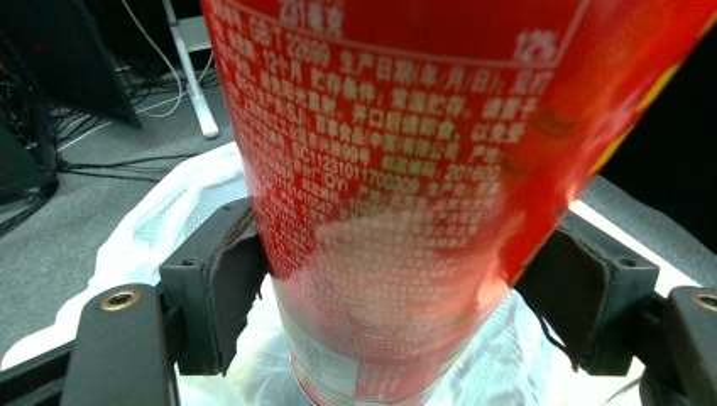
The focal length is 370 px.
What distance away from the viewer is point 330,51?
38mm

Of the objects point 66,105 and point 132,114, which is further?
point 66,105

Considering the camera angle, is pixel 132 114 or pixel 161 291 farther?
pixel 132 114

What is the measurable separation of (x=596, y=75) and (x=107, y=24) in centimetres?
223.6

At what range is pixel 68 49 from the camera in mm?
1377

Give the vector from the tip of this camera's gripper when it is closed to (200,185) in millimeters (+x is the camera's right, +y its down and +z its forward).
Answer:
(-114, -19, 129)

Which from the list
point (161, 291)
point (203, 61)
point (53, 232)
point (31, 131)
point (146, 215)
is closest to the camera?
point (161, 291)

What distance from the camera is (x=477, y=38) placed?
0.114 ft

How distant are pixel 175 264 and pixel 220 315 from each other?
14mm

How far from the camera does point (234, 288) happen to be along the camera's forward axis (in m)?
0.078

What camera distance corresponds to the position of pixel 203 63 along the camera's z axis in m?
1.934

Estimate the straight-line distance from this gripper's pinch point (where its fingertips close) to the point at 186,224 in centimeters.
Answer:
17.4

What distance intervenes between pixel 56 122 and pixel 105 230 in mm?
829

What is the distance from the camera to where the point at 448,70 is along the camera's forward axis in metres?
0.037

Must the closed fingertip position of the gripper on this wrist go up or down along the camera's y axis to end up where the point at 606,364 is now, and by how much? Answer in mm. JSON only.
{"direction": "down", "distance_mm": 26}

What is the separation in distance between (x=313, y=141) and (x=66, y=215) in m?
1.724

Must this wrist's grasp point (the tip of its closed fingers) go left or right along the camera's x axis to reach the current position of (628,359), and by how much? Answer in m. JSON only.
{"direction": "right", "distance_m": 0.046}

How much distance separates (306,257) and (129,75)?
2.355 metres

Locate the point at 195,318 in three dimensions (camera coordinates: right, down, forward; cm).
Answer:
(-3.1, 2.2, 7.0)

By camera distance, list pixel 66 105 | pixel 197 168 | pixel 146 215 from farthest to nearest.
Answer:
pixel 66 105 → pixel 197 168 → pixel 146 215

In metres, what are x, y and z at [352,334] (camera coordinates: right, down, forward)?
(-0.001, 0.027, 0.076)

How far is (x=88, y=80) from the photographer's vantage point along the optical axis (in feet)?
4.803

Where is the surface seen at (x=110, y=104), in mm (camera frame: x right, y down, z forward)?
(-1040, -416, 1526)

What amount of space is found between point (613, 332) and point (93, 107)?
198.6 centimetres

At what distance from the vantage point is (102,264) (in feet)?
0.639

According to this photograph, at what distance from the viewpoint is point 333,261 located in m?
0.062

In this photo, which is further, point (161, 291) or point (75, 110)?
point (75, 110)
